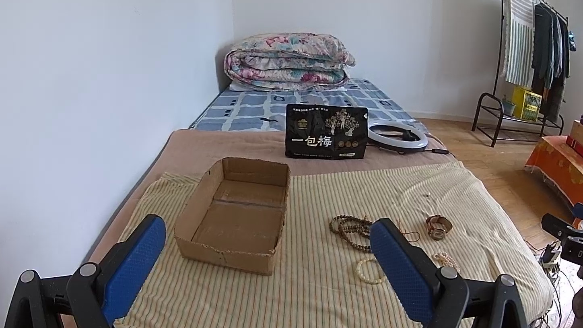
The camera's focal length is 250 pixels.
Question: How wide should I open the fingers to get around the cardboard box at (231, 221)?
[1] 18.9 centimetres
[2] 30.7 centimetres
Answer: 1

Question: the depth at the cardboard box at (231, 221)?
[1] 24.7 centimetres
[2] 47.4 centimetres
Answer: 2

